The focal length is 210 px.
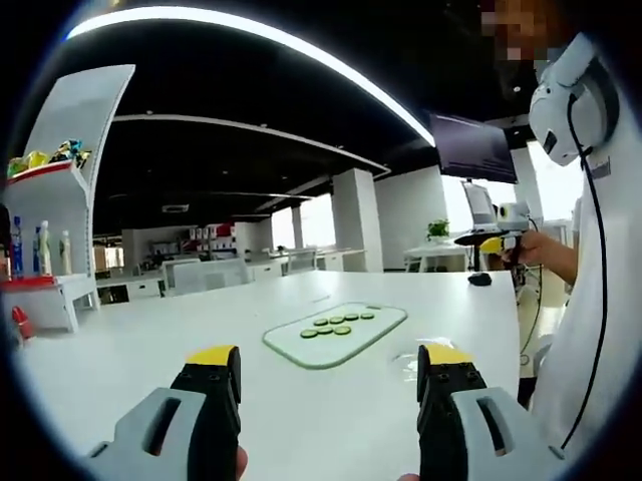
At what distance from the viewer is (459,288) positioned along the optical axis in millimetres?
561

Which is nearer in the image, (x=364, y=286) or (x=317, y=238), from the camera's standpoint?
(x=364, y=286)

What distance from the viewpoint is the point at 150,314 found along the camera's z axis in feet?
1.703

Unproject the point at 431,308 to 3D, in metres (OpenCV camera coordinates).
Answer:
(0.252, 0.154, 0.451)

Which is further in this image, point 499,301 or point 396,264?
point 396,264

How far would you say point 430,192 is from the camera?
4.638 metres

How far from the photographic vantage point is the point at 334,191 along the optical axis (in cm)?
519.9

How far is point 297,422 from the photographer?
160 millimetres

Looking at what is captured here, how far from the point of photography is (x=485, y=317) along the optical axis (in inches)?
12.72

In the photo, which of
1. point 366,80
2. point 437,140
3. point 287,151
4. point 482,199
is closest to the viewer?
point 437,140

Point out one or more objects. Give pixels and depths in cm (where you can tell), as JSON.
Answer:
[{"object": "cutting board", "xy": [385, 330], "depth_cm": 37.3}, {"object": "white counter", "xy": [150, 342]}]

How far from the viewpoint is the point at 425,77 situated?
187.3 cm

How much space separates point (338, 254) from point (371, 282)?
2.749 metres

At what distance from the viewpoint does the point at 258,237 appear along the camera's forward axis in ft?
19.051

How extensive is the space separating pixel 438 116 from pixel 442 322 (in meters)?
0.961

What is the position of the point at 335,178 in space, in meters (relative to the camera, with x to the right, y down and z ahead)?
(0.208, -1.639, 5.145)

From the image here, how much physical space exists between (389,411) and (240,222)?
6.042 meters

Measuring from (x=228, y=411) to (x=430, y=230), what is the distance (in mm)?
2975
